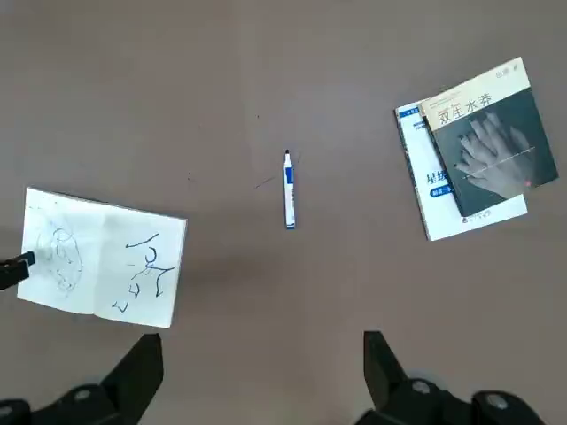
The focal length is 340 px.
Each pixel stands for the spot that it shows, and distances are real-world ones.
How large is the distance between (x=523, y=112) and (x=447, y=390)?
1.706 feet

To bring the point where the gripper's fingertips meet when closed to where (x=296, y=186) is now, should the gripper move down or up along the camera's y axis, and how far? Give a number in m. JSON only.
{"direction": "up", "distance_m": 0.103}

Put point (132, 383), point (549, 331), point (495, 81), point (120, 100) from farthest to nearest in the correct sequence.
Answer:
point (549, 331)
point (120, 100)
point (495, 81)
point (132, 383)

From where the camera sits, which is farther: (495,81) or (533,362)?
(533,362)

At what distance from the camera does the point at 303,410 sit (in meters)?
0.670

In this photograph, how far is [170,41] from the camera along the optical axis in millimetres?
569

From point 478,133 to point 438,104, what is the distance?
0.272 feet

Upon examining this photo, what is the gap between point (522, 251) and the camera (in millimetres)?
611

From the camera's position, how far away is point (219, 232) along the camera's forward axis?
0.619 m

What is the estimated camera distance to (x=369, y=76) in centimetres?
57.2

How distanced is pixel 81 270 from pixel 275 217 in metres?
0.369

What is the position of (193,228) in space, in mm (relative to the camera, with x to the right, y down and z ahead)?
(-164, 27, 619)

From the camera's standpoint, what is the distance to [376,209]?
0.606 metres

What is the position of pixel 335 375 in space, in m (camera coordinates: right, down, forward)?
(0.097, 0.312, 0.657)

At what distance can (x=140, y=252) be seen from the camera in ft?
2.033

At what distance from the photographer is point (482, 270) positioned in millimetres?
618

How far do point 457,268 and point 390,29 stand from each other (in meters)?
0.430

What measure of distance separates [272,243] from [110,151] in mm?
328

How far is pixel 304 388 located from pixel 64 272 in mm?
502

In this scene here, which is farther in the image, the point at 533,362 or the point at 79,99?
the point at 533,362

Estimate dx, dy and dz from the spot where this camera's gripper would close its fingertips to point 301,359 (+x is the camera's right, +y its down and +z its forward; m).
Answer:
(0.041, 0.223, 0.498)

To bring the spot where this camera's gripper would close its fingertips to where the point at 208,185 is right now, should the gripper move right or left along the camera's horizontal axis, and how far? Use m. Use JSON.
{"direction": "left", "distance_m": 0.126}

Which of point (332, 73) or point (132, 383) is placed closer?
point (132, 383)

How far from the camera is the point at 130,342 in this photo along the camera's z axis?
2.150ft

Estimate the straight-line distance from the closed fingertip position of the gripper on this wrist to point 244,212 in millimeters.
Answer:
465

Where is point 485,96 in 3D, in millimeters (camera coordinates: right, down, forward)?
(324, -190, 547)

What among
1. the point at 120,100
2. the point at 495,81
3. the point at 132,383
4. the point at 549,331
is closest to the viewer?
the point at 132,383
